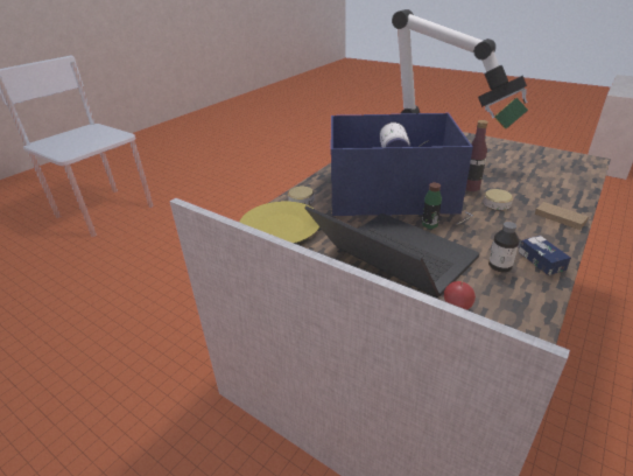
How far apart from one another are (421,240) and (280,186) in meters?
1.785

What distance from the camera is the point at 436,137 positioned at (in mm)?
1472

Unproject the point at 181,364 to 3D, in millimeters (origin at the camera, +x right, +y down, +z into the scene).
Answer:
(-513, 479, 1646)

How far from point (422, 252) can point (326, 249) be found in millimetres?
258

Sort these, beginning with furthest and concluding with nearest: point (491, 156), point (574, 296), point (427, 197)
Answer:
point (574, 296), point (491, 156), point (427, 197)

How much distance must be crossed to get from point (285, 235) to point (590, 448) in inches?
44.98

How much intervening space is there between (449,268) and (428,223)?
0.207 meters

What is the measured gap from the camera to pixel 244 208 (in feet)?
8.574

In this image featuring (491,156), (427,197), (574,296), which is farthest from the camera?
(574,296)

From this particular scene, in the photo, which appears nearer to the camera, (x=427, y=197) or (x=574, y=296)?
(x=427, y=197)

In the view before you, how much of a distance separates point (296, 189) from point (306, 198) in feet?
0.208

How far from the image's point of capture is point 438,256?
111.3cm

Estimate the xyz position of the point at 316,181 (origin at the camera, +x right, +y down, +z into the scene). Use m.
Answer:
(0.001, -0.204, 1.525)

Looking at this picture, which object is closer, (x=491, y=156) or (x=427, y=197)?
(x=427, y=197)

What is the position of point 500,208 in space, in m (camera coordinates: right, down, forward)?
(0.570, -0.093, 1.302)

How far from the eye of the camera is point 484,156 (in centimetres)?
135.3

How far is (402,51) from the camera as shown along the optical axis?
4.952 feet

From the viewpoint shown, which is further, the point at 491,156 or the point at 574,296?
the point at 574,296

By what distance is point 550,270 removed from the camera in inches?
40.87

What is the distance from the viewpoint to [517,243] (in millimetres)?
1021

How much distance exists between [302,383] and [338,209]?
51.3 cm

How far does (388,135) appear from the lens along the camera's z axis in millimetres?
1316

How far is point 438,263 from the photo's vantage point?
1087 mm
